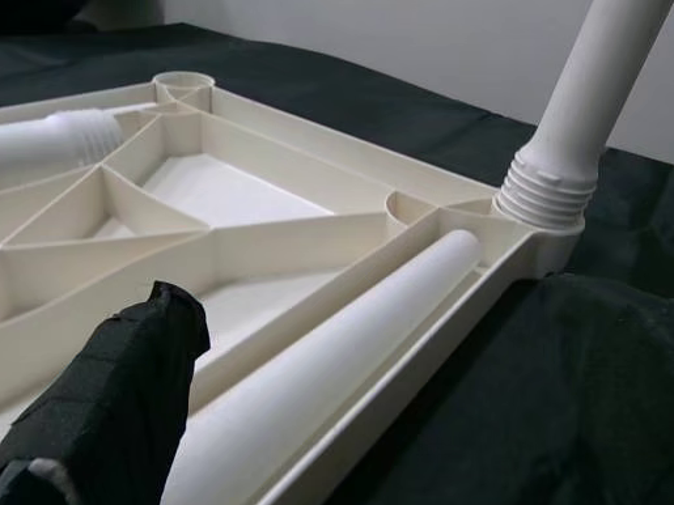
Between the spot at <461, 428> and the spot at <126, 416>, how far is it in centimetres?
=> Approx. 17.4cm
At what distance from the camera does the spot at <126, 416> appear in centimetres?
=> Approx. 6.8cm
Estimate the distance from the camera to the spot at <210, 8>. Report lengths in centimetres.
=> Approx. 80.3cm
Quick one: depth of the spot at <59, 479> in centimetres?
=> Approx. 5.7cm
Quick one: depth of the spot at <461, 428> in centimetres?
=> Approx. 21.6cm
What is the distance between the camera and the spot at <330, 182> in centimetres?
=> Approx. 36.8cm
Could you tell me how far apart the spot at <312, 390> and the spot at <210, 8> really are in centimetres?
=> Approx. 76.8cm
